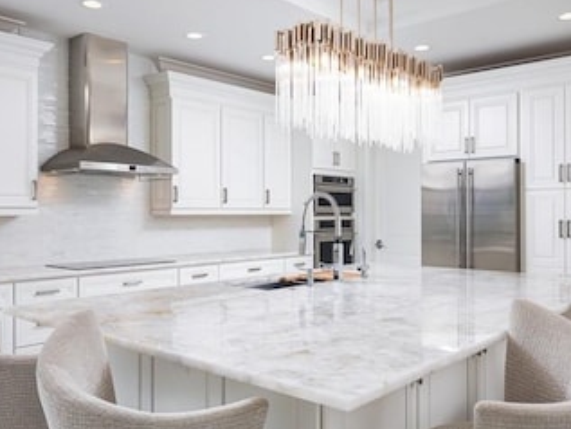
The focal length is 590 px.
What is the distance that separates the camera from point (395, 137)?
3124 mm

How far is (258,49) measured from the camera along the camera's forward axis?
5.08 meters

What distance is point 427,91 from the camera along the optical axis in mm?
3204

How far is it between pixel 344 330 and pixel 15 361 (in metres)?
1.07

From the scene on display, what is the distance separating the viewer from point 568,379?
1713 mm

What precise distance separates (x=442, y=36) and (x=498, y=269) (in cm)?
193

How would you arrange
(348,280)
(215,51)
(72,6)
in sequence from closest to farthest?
1. (348,280)
2. (72,6)
3. (215,51)

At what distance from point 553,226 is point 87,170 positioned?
365 cm

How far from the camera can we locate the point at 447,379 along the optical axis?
8.03ft

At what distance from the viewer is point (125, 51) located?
4.85 meters

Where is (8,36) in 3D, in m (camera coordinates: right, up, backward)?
(-1.84, 1.17, -4.07)

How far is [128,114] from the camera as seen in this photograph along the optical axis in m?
5.11

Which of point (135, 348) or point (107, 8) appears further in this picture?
point (107, 8)

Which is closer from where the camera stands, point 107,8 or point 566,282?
point 566,282

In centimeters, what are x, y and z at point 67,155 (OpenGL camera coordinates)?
(-161, 42, -446)

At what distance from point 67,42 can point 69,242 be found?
1576mm

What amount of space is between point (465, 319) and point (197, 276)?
3.18 m

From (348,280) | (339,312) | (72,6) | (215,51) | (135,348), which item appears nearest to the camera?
(135,348)

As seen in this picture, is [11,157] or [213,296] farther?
[11,157]

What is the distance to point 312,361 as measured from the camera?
157cm

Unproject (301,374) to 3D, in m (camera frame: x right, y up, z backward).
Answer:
(0.04, -0.40, -1.45)

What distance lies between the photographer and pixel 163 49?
5095 millimetres

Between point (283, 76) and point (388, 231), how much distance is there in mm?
3514
